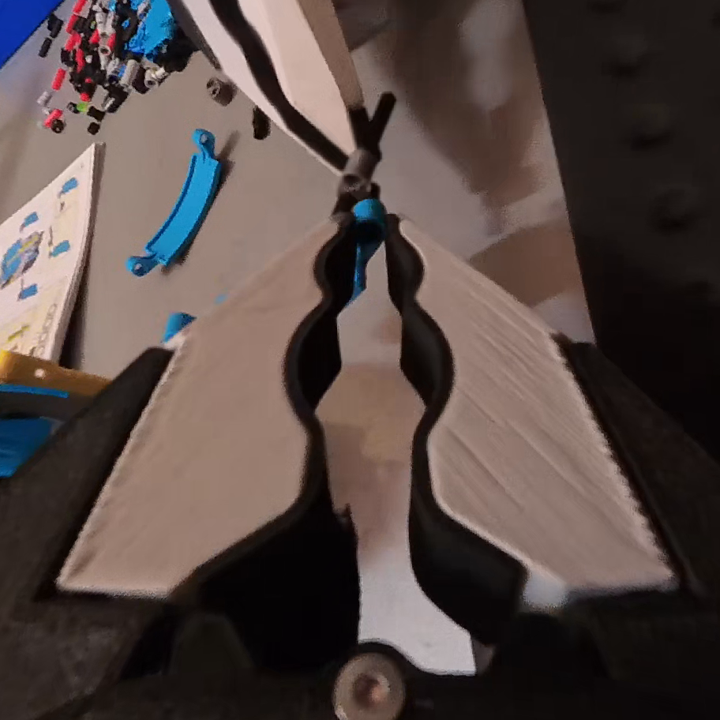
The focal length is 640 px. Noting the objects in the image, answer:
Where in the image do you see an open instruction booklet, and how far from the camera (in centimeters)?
(35,261), 37.9 centimeters

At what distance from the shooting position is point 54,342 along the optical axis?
0.317 meters

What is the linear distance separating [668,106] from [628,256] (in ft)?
0.118

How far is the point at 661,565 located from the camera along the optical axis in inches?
2.66

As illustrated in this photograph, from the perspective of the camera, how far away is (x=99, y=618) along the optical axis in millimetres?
65

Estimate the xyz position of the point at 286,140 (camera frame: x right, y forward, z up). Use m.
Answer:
(-0.030, 0.256, 0.093)

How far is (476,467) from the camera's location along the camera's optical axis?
7.8 cm

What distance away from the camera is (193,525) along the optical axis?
72 mm

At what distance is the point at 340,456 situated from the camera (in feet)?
0.654

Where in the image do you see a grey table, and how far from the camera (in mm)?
(146, 179), 325 mm

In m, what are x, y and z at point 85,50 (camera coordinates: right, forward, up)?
(-0.190, 0.424, 0.217)

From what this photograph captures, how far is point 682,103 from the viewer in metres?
0.132

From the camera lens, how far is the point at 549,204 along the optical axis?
0.559 ft
